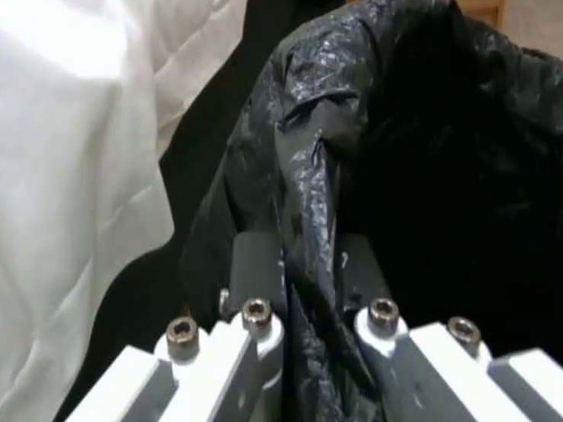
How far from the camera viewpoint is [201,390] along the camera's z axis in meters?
0.074

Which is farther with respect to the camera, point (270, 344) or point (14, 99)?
point (14, 99)

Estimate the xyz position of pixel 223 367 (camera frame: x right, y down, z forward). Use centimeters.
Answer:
(-1.3, 2.6, 7.9)

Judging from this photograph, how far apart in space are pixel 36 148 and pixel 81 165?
22 mm

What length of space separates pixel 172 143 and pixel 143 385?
31.0 centimetres

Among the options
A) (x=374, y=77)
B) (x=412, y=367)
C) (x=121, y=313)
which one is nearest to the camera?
(x=412, y=367)

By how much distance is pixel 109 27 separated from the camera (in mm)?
174

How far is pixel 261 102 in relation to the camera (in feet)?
0.455

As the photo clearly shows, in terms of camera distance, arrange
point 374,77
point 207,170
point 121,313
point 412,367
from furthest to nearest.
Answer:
point 207,170
point 121,313
point 374,77
point 412,367

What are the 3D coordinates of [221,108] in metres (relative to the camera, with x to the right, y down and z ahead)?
(-0.080, -0.101, 0.487)

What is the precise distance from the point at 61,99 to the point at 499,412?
16.9 cm

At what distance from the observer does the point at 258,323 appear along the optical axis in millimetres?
92

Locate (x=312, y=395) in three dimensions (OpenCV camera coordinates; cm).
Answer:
(0.8, 3.5, 9.4)

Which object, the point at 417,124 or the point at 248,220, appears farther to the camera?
the point at 417,124

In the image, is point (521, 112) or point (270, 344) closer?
point (270, 344)

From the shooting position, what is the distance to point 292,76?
0.406ft

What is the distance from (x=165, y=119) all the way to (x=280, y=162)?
229 millimetres

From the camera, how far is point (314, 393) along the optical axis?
0.094m

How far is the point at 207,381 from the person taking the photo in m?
0.076

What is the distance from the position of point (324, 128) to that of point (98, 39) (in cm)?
12.0

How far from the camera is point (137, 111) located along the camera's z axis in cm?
19.6

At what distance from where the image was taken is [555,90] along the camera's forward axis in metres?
0.169

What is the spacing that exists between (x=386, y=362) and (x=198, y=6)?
0.970 feet
